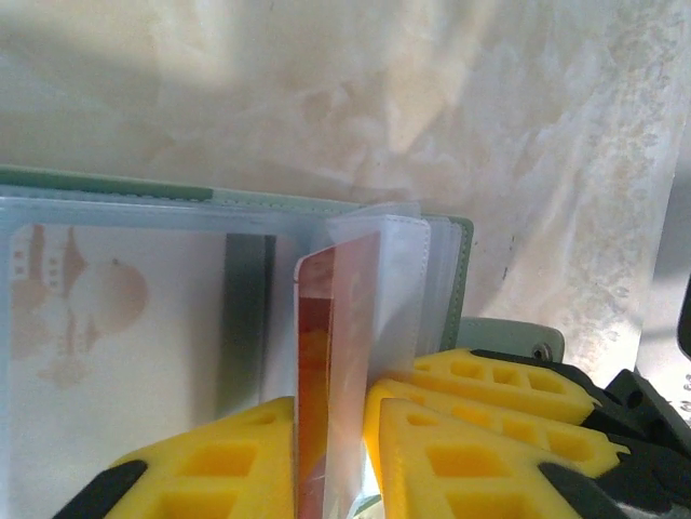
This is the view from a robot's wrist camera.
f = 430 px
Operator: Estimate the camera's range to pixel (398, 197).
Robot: It's about 0.133 meters away.
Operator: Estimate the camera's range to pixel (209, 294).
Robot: It's about 0.095 meters away.
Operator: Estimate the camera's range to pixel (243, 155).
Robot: It's about 0.094 meters away.
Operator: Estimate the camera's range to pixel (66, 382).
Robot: It's about 0.079 meters away.
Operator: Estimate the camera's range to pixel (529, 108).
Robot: It's about 0.179 meters away.
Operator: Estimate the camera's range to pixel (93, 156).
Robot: It's about 0.074 meters away.
